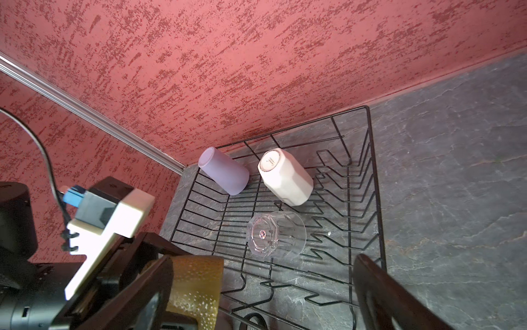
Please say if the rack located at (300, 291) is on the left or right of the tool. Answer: In the photo, the rack is found to the right of the gripper.
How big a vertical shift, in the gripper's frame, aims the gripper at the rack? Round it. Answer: In tool coordinates, the vertical delta from the gripper's pointing axis to the rack is 0.27 m down.
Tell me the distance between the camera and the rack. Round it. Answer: The rack appears at a camera distance of 0.34 m.
